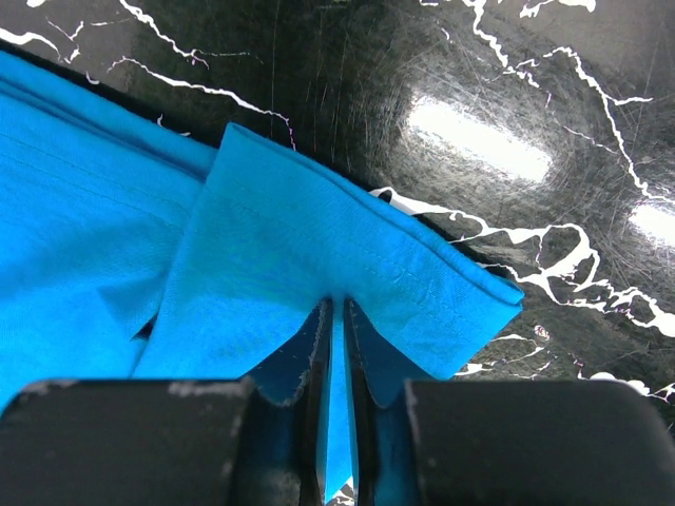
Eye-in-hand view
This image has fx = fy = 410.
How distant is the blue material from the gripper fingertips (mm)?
About 79 mm.
